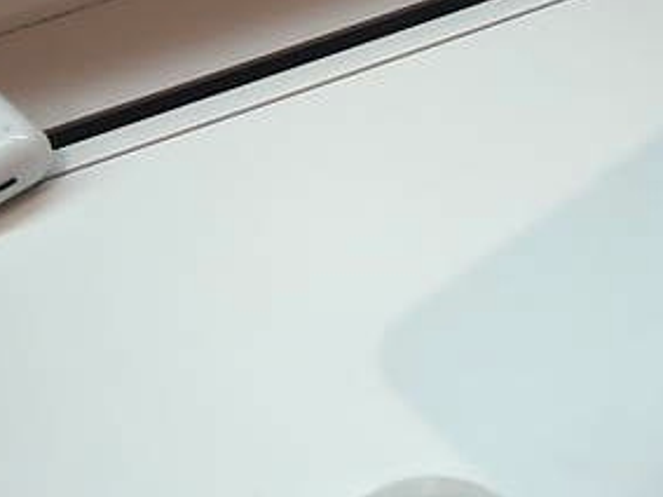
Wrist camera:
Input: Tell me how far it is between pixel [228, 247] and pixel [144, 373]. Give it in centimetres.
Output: 5.1
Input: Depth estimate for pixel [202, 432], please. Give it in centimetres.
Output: 27.9
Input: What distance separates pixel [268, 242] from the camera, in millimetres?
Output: 326
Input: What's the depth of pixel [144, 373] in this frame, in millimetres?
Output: 297
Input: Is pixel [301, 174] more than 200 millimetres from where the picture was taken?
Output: yes
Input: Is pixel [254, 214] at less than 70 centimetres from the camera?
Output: yes
